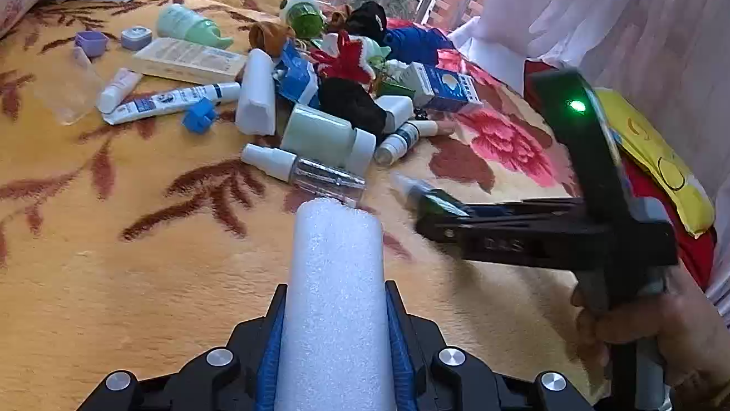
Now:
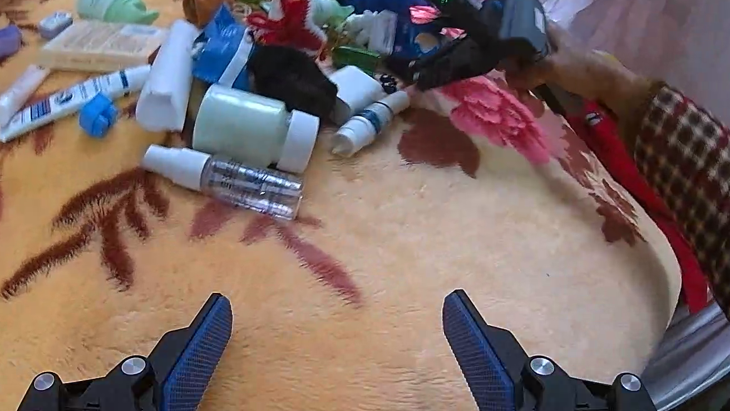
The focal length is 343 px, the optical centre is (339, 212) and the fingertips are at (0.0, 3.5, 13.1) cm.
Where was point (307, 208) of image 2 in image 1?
[364, 200]
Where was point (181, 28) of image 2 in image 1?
[258, 55]
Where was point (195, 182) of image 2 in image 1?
[284, 174]
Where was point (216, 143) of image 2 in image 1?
[300, 147]
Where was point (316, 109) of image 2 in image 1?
[373, 129]
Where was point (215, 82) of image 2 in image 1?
[296, 101]
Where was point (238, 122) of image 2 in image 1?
[319, 133]
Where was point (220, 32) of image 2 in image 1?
[291, 62]
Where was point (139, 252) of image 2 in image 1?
[246, 216]
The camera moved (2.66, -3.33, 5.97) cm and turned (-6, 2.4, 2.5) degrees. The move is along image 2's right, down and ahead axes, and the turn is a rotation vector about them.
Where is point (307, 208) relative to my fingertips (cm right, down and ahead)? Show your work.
In image 1: (364, 200)
Lens distortion: small
With the camera's turn undone = (364, 200) rotated by (6, -2.4, -2.5) degrees = (348, 163)
Disparity in y = 163 - 208 = -45 px
Pixels from centre = 163 - 212 = -49 px
Depth = (focal length × move down - pixels from centre × move ahead) / disparity = (343 × (-3.33) - (-49) × 5.97) / (-45) = (-1142.19 - (-292.53)) / (-45) = -849.66 / (-45) = 18.9 cm
Right of the camera = (x - centre x) × depth / focal length = (307 - 339) × 18.9 / 343 = -1.8 cm
Down from the camera = (y - centre y) × depth / focal length = (208 - 212) × 18.9 / 343 = -0.2 cm
Offset = (right, down, depth) - fingertips = (-1.8, -0.2, 18.9) - (0.0, 3.5, 13.1) = (-1.8, -3.7, 5.8) cm
If I closed now, would that point be between the fingertips? no
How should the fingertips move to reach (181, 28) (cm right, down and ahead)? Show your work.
In image 1: (258, 55)
Lens distortion: too large to triangulate
Depth ≈ 21.1 cm
Right of the camera ≈ -11.9 cm
Down from the camera ≈ -13.9 cm
Offset = (right, down, depth) - fingertips = (-11.9, -13.9, 21.1) - (0.0, 3.5, 13.1) = (-11.9, -17.4, 8.0) cm
If I closed now, would that point be between the fingertips? no
